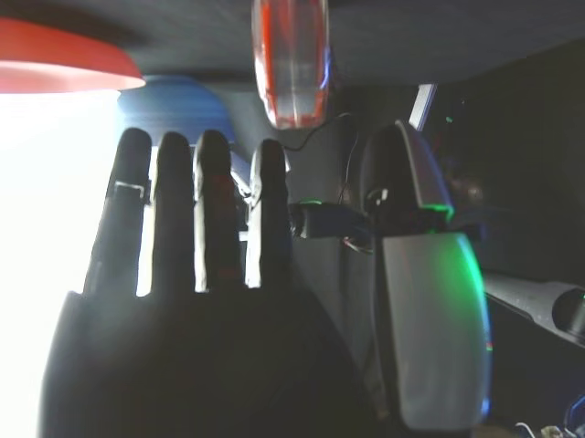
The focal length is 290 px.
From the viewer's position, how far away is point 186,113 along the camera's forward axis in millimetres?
299

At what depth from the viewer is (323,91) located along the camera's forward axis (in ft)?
0.411

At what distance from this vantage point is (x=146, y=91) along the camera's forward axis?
0.960 feet
